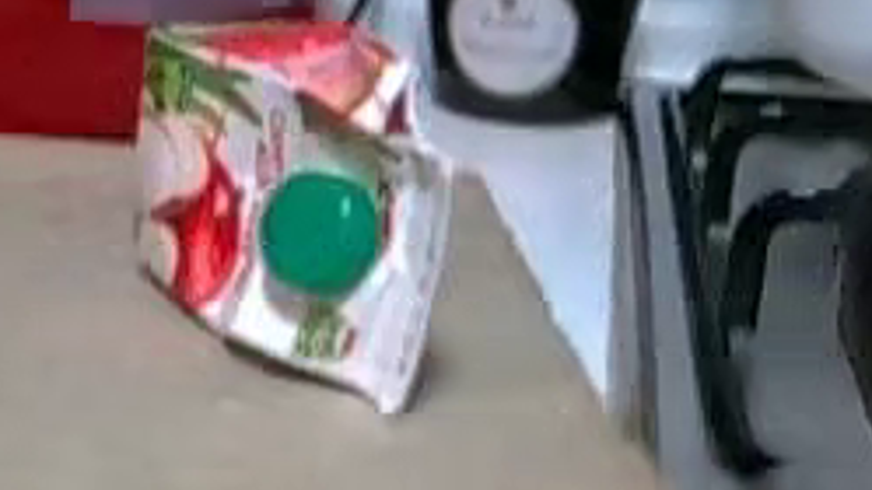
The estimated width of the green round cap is 3.2cm.
